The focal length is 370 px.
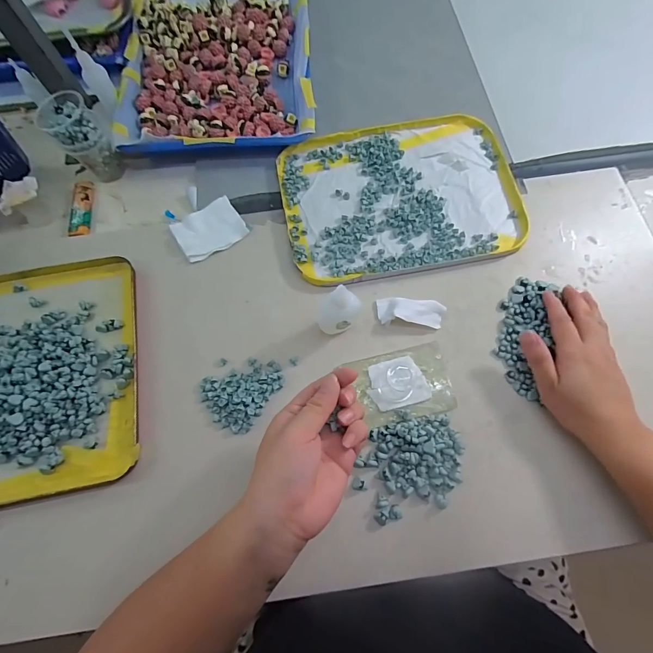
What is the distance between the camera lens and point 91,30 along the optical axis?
1.641ft

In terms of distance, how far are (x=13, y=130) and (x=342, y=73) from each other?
469 mm

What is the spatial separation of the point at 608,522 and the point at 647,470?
0.062 meters

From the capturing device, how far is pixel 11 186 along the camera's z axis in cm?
43.3

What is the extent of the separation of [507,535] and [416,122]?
480mm

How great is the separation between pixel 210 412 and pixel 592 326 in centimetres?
38.5

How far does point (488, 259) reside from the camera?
1.382ft

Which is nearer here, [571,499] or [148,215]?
[571,499]

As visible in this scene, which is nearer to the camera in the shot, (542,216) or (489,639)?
(489,639)

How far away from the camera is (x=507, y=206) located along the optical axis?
44.1 cm

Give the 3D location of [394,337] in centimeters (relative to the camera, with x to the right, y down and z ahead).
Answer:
(7.2, 1.2, 38.8)

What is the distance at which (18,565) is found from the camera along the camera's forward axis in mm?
339

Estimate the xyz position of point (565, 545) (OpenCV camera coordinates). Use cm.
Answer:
(21.0, 19.2, 32.2)

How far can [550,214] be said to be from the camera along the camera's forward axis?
0.443m

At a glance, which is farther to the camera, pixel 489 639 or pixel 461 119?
pixel 461 119

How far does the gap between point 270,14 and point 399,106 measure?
242mm

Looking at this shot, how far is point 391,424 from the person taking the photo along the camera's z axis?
353mm

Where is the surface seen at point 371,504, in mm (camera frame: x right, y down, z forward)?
(42, 164, 339)

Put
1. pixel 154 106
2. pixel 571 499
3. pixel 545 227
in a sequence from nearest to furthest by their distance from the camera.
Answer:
pixel 571 499 → pixel 545 227 → pixel 154 106

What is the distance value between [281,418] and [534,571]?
0.381m

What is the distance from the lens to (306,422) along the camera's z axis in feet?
0.886

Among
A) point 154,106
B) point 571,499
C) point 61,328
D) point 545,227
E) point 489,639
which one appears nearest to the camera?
point 489,639

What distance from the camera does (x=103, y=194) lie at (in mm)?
480
